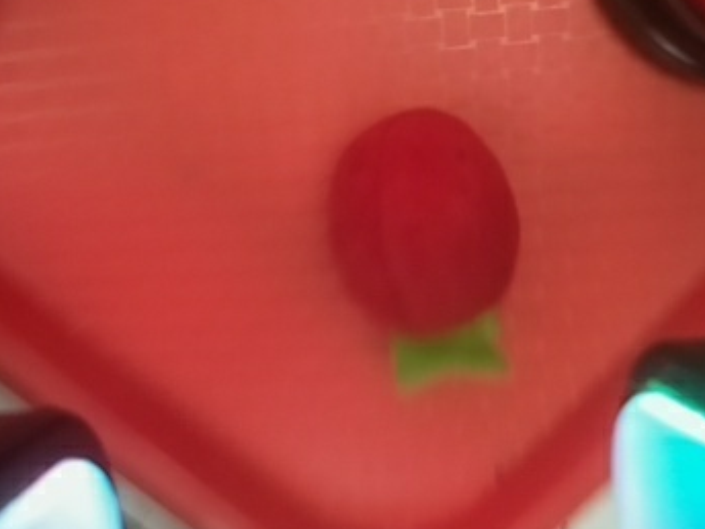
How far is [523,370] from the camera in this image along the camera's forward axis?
0.642 ft

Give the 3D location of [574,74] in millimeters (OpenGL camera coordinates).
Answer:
(59, 50, -173)

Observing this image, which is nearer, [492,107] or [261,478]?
[492,107]

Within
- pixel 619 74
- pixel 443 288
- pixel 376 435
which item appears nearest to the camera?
pixel 443 288

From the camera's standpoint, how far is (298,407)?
0.20 metres

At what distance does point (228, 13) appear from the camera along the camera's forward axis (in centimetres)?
17.2

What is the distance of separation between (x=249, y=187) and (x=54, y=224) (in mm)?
56

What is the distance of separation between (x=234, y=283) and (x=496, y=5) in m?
0.10

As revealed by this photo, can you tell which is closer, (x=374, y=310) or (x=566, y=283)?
(x=374, y=310)

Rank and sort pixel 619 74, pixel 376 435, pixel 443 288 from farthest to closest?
pixel 376 435, pixel 619 74, pixel 443 288

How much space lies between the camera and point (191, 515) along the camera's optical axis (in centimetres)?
20.0

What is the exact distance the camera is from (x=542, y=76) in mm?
174

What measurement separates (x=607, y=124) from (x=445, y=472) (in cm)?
11.1

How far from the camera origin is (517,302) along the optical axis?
0.19 metres

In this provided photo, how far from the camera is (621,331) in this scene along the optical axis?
19.2 cm

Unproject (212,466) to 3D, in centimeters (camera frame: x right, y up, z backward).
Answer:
(-4.1, -5.9, -20.3)

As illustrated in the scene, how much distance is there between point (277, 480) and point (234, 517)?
0.63 inches

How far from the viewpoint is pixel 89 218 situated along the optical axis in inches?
7.39

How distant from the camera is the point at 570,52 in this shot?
17.2 centimetres

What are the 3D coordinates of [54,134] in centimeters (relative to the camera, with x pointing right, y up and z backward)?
(-8.1, 3.5, -18.2)

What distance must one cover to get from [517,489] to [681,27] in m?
0.14

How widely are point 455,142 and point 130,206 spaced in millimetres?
94
